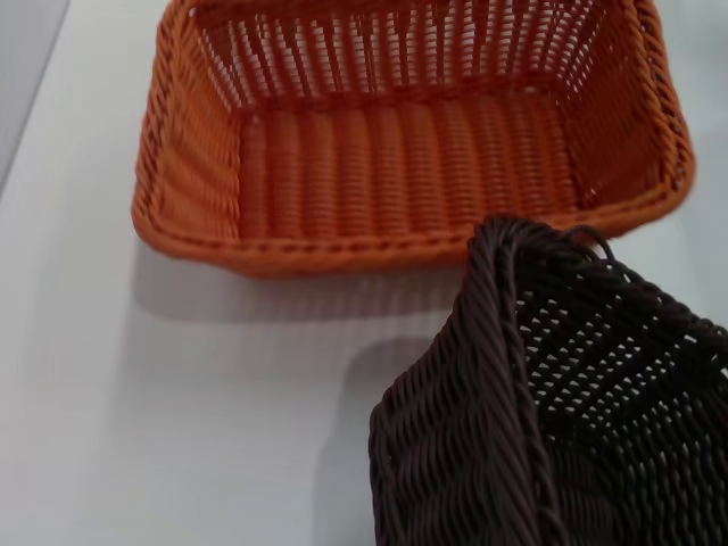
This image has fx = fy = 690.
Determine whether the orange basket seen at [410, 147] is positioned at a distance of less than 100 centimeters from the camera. yes
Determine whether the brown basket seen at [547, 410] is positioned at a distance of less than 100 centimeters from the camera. yes
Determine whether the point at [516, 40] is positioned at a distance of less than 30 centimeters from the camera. no
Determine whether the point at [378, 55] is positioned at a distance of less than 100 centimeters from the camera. yes
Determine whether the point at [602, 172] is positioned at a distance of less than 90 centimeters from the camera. yes
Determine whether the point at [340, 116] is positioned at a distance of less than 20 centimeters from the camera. no
